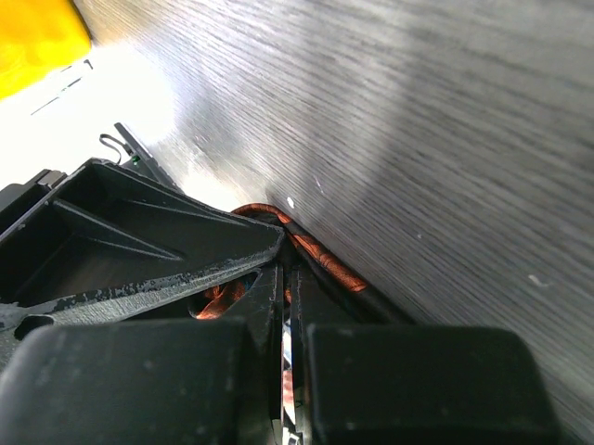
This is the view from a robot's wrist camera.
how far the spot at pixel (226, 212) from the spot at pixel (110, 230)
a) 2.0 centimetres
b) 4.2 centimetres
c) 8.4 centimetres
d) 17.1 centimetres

b

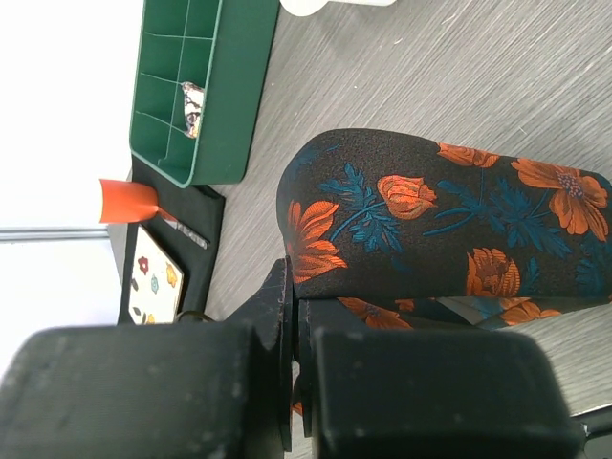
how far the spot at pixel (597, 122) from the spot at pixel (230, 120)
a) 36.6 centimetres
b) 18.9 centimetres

a

